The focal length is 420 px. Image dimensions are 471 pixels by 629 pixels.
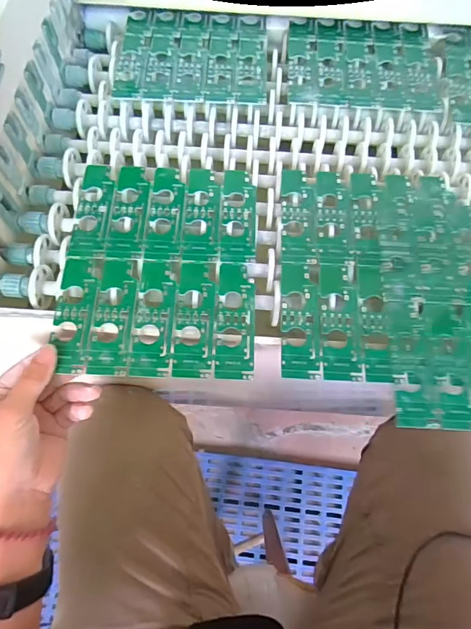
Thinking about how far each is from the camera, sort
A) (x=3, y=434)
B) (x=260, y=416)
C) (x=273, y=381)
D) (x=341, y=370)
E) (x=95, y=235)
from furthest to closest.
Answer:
(x=260, y=416) → (x=273, y=381) → (x=95, y=235) → (x=341, y=370) → (x=3, y=434)

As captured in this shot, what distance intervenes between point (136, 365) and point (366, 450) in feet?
1.108

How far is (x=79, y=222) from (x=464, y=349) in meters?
0.363

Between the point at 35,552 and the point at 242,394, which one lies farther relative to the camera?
the point at 242,394

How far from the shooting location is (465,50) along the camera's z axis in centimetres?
50.0

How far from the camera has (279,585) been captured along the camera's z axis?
0.516 metres

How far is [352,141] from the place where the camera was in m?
0.465

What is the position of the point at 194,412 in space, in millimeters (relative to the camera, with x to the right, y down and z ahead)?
(-124, 296, 1253)

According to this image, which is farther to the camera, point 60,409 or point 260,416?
point 260,416

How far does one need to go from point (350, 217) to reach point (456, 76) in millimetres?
251

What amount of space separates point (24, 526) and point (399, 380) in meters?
0.302

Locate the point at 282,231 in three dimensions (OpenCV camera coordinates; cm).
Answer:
(4.4, -7.7, 38.8)

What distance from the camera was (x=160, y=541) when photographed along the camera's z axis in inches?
17.19

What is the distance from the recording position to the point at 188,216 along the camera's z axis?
0.393 meters

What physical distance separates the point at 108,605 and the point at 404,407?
0.340m

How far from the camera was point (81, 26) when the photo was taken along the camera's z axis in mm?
526

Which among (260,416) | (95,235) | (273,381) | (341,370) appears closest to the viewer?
(341,370)

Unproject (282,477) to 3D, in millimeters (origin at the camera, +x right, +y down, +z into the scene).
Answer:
(135, 463, 1181)

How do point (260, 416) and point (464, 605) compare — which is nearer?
point (464, 605)

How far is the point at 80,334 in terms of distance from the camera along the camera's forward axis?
344mm

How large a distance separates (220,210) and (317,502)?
988 mm

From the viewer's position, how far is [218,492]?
1.120 metres

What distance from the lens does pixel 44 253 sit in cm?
39.2
